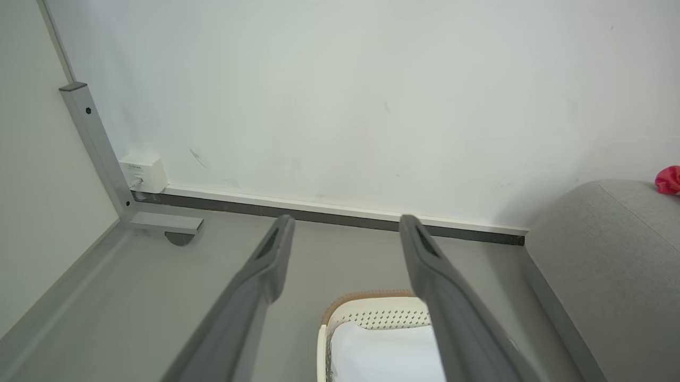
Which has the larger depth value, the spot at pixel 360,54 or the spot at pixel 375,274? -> spot at pixel 375,274
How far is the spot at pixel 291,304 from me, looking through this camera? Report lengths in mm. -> 581
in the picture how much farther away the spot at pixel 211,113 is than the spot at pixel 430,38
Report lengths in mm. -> 104
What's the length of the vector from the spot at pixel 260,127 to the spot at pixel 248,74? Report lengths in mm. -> 120
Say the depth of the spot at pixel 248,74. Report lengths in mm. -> 560
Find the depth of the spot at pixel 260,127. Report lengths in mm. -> 632
